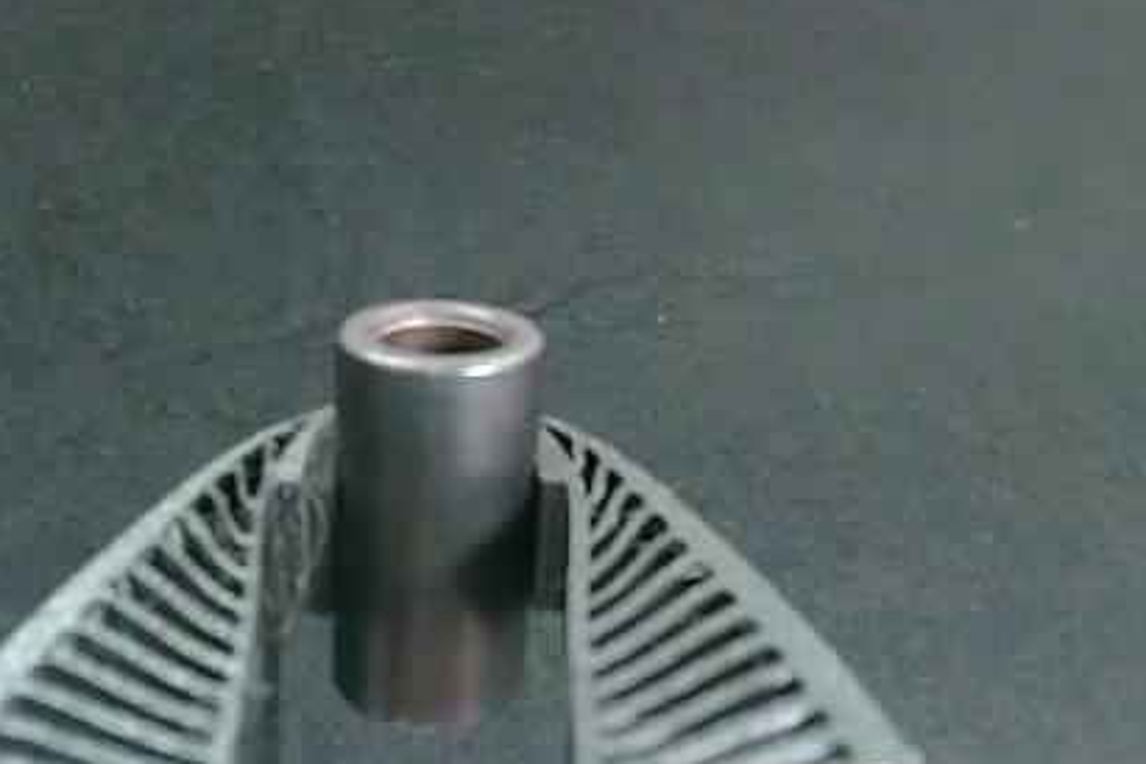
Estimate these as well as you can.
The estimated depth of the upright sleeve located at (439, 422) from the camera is 11.5 cm.
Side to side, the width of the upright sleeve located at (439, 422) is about 1.9 cm.
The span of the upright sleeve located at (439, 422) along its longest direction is 4.1 cm.
